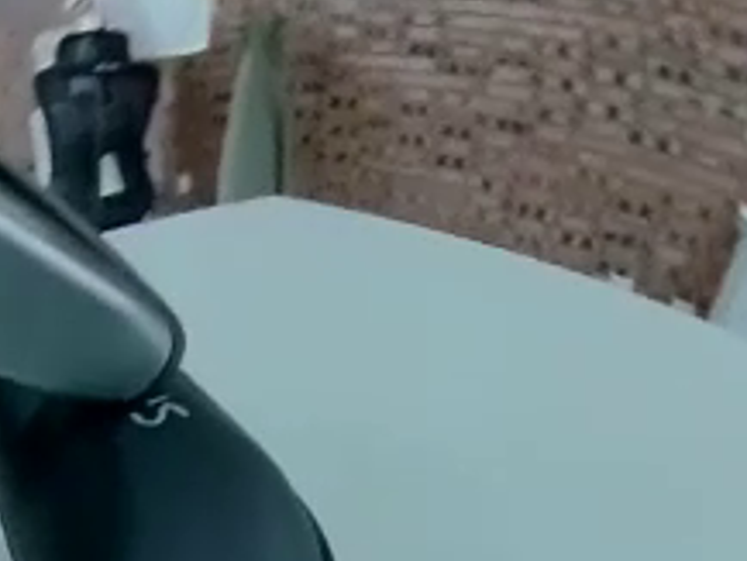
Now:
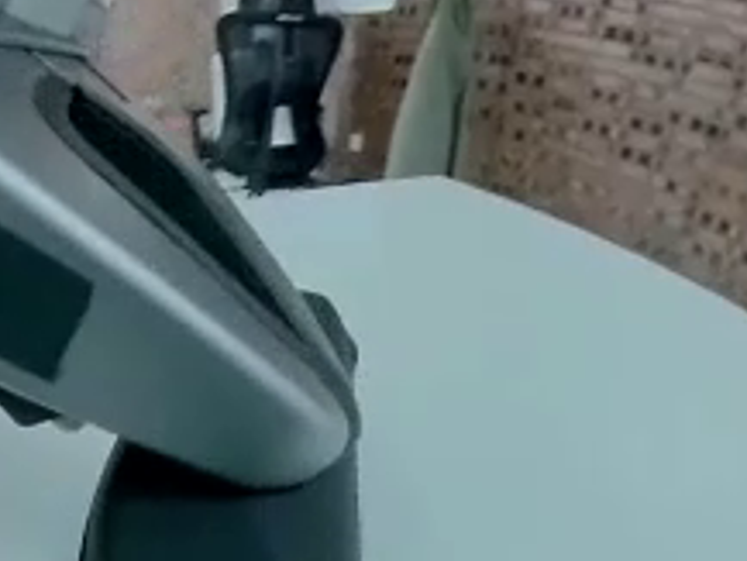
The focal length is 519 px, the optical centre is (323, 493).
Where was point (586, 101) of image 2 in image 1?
[399, 116]
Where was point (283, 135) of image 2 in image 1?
[112, 184]
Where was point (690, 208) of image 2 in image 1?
[506, 201]
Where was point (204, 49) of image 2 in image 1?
[22, 109]
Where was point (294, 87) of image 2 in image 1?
[116, 135]
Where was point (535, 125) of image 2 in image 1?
[353, 146]
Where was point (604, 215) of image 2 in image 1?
[429, 218]
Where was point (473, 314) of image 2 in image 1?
[336, 310]
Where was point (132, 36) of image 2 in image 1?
out of view
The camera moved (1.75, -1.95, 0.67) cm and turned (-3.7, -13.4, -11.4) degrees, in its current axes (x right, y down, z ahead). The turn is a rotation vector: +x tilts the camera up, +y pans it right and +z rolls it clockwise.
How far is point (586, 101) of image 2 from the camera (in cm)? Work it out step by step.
Match in image 1: (399, 116)
Lens distortion: too large to triangulate
Estimated depth ~ 151.7 cm
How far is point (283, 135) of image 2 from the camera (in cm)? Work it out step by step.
Match in image 1: (112, 184)
Lens distortion: too large to triangulate
Estimated depth ~ 177.9 cm
